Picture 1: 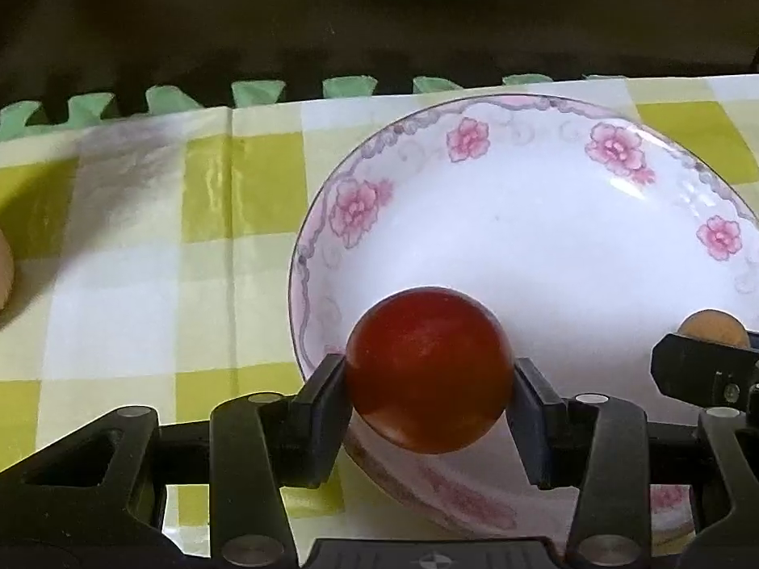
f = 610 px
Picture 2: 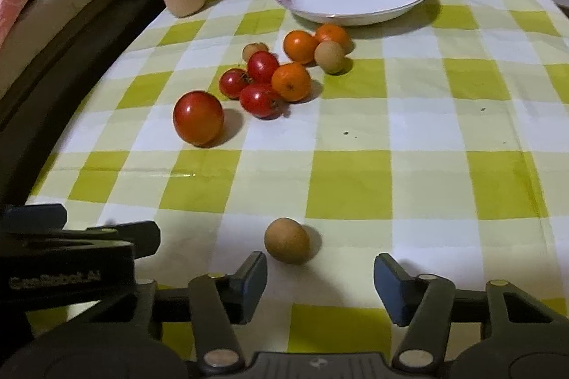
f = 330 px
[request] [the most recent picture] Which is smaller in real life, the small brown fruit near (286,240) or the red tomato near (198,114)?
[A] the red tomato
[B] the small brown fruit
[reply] B
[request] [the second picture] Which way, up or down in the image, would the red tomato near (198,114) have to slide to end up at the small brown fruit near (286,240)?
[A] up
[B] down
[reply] B
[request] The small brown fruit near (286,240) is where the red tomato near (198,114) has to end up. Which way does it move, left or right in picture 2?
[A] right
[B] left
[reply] A
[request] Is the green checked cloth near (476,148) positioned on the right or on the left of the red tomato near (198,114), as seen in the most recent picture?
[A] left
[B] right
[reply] B
